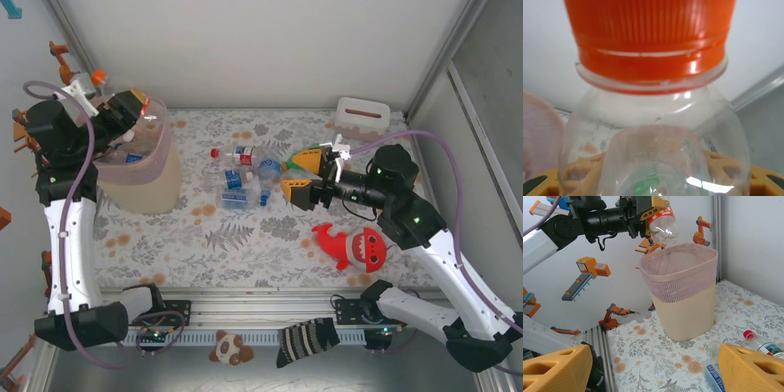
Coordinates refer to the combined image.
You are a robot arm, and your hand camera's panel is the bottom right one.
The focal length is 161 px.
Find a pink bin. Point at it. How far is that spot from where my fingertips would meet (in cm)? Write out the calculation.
Where the fingertips would meet: pixel (654, 352), depth ≈ 9.4 cm
Pink bin: pixel (680, 290), depth ≈ 47.0 cm
Forward = object depth - fingertip depth = 47.0 - 9.4 = 37.6 cm
Right of the fingertips ≈ 7.6 cm
Down from the fingertips ≈ -4.3 cm
Total distance = √(forward² + right² + down²) = √(37.6² + 7.6² + (-4.3)²) = 38.6 cm
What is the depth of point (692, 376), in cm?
50.0
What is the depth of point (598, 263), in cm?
70.4
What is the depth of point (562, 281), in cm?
68.1
